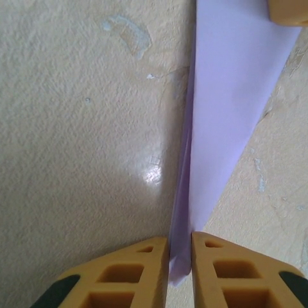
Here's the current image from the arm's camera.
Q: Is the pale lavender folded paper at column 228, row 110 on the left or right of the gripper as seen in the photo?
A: right
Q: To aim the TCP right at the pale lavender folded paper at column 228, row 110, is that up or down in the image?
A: up
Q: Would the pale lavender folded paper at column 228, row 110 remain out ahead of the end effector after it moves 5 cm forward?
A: No
